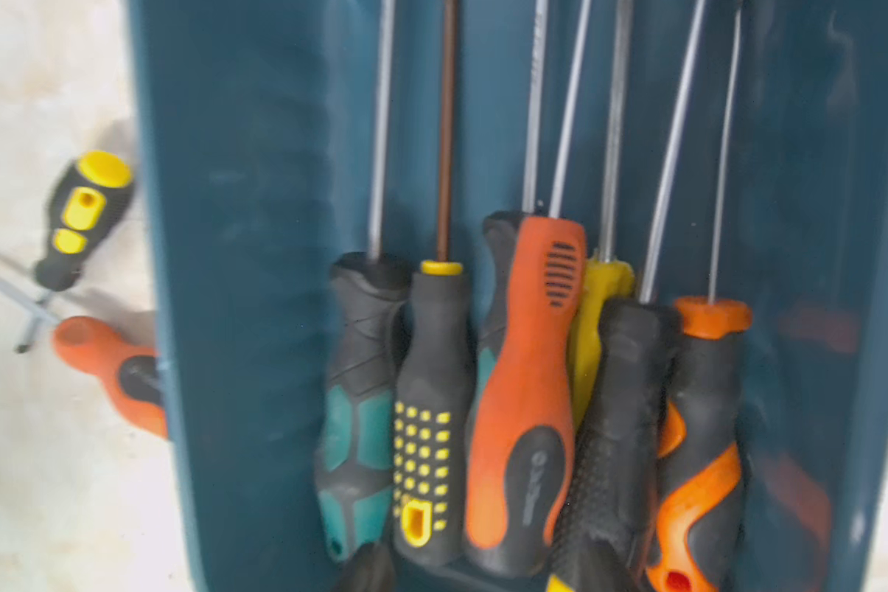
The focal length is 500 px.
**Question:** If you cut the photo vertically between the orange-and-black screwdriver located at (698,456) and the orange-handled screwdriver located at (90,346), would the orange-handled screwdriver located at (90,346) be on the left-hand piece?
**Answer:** Yes.

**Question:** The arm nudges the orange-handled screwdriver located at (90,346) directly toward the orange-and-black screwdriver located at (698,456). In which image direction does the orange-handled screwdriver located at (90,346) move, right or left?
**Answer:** Right.

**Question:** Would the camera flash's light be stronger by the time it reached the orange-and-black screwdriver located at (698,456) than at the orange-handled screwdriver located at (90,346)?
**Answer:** Yes.

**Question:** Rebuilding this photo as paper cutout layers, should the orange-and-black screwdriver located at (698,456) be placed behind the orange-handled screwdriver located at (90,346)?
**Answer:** No.

